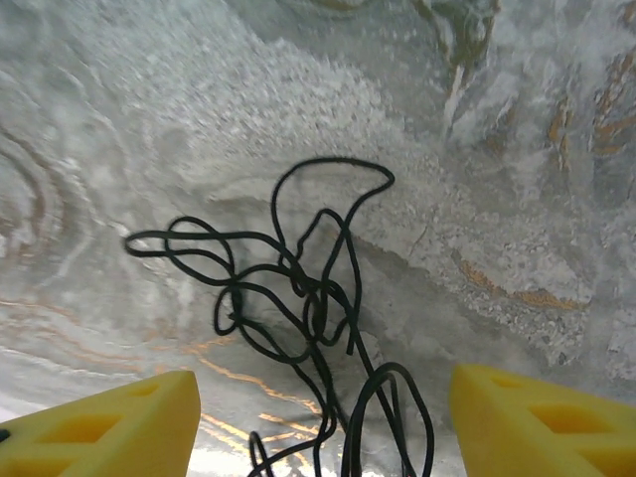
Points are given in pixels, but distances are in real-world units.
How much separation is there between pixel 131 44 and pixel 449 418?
0.542ft

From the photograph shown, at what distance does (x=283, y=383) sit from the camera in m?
0.123

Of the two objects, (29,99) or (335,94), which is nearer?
(335,94)

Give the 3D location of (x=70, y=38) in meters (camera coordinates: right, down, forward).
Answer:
(-0.093, -0.075, 0.144)

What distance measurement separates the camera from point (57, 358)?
0.137 meters

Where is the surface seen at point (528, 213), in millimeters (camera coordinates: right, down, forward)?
(61, -8, 113)

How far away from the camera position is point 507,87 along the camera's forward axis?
4.57 inches

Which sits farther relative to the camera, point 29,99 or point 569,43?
point 29,99

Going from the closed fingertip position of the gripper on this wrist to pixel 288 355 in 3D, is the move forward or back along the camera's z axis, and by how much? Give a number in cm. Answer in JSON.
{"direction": "forward", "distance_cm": 3.0}

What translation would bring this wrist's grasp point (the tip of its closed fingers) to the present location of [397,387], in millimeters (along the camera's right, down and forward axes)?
(22, 9, 23)

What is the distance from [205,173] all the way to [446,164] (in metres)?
0.079

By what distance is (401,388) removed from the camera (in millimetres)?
116

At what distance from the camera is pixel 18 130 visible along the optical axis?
0.146 m

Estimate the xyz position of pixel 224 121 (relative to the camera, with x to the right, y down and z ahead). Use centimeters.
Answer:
(-3.2, -4.0, 13.1)

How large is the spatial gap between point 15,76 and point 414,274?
0.165 meters

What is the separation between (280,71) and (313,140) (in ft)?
0.088

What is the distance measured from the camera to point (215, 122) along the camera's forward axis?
0.432 ft

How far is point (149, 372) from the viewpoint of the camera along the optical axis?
0.430ft

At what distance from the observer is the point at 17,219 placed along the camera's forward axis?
0.143 metres

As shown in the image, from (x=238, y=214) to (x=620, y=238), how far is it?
11.4cm

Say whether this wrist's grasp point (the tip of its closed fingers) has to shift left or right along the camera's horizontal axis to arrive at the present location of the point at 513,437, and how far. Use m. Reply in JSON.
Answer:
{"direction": "right", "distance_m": 0.032}

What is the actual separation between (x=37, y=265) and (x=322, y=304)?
0.350 feet

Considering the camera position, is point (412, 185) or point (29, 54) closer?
point (412, 185)

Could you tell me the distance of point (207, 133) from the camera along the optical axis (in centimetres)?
13.2

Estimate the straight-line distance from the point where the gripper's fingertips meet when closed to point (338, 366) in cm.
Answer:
2.8
